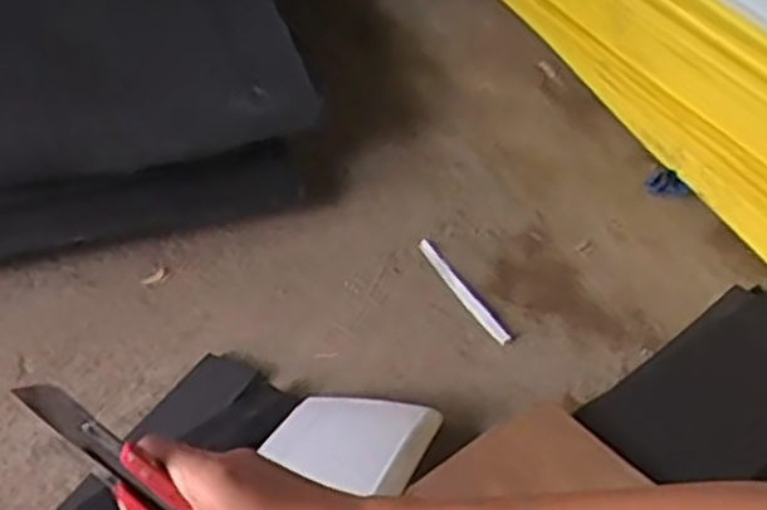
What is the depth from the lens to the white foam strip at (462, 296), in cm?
109.5
